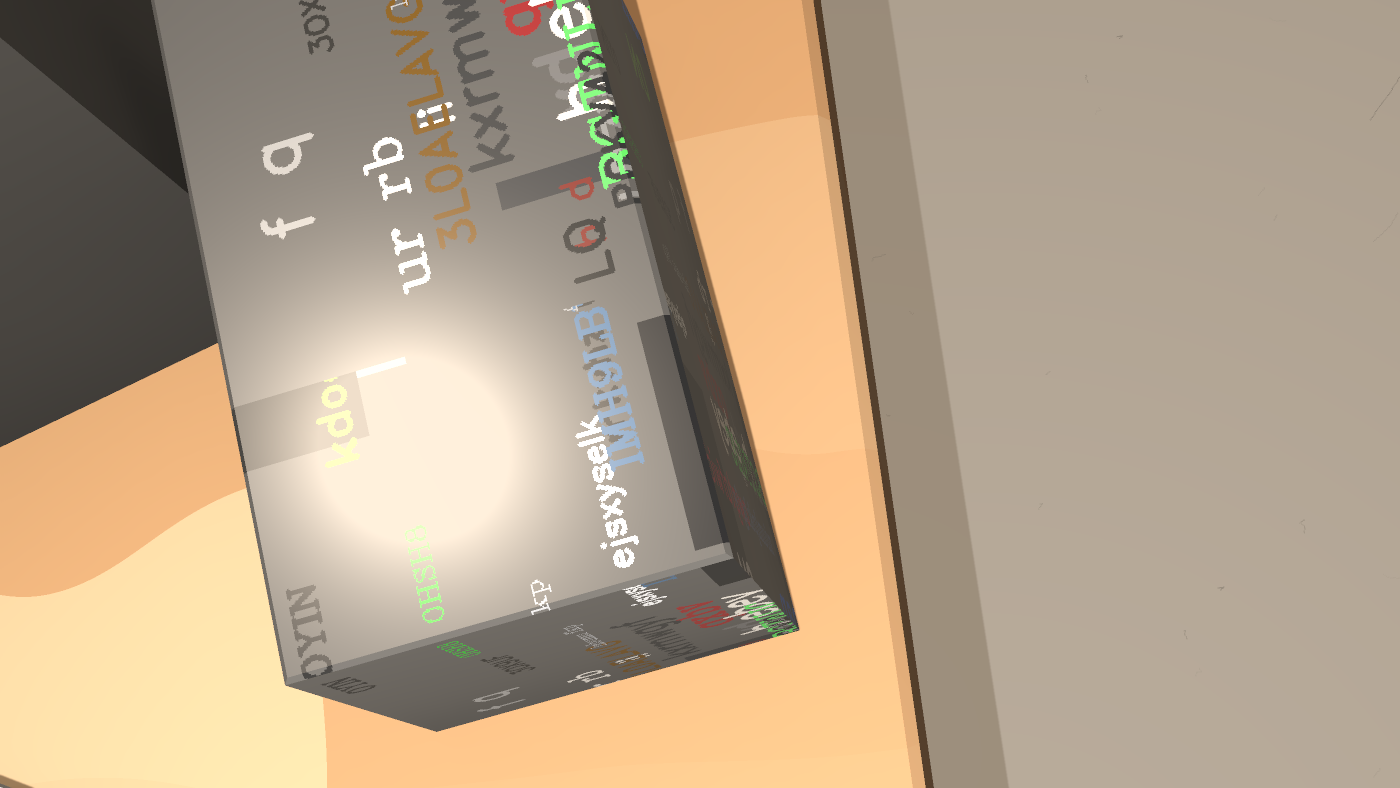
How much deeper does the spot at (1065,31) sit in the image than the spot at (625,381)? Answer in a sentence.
Depth-wise, the spot at (1065,31) exceeds the spot at (625,381) by 1065 millimeters.
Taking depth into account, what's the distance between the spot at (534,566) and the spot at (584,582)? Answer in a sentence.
Measured in 3D, the distance from the spot at (534,566) to the spot at (584,582) is 7 millimeters.
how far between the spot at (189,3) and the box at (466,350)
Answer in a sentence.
The box at (466,350) lies at a distance from the spot at (189,3) of about 72 millimeters.
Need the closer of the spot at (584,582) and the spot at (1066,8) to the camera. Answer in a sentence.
Comparing the spot at (584,582) and the spot at (1066,8), the smaller distance from the camera belongs to the spot at (584,582).
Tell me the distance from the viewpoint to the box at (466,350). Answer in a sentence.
The photo places the box at (466,350) at a depth of 299 millimeters.
